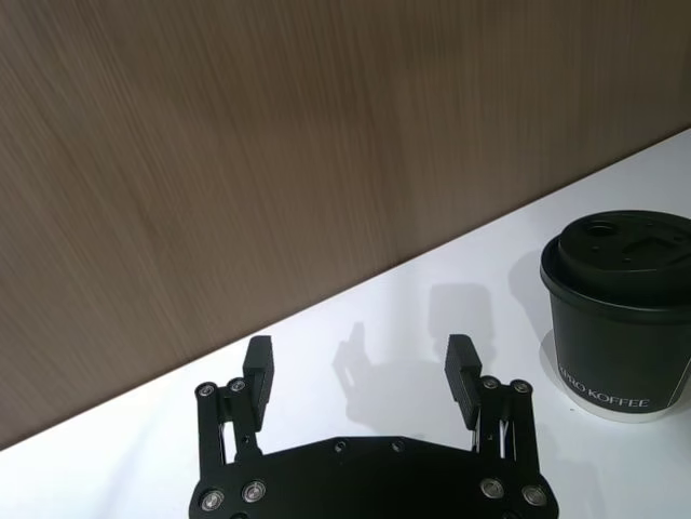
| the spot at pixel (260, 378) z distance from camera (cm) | 16.4 |
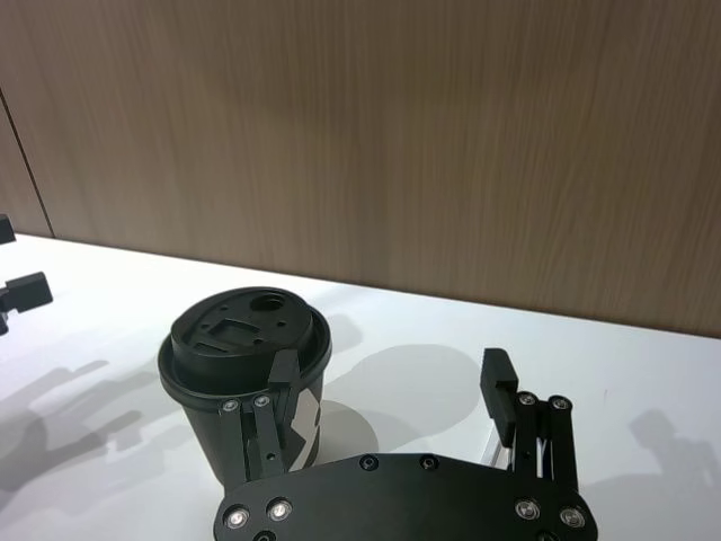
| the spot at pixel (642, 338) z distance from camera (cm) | 38.8 |
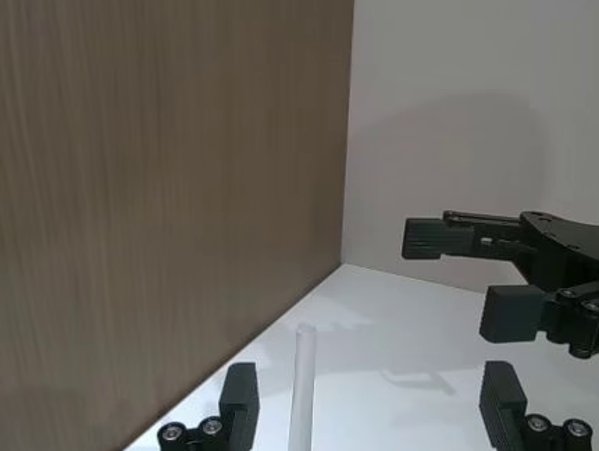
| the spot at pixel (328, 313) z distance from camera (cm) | 68.3 |
